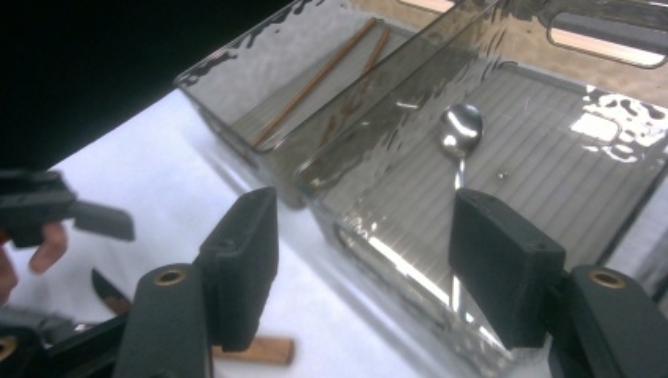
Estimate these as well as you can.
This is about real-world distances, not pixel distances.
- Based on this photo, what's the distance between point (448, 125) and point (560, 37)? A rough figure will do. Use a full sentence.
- The 3D distance between point (448, 125) and point (560, 37) comes to 125 mm.
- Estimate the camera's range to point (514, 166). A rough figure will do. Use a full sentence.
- Judging by eye, point (514, 166) is 268 mm from the camera.
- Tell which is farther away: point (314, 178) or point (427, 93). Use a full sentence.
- Comparing how far point (314, 178) and point (427, 93) are from the camera, the farther is point (427, 93).
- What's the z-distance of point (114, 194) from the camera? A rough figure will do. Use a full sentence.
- The distance from the camera to point (114, 194) is 353 mm.
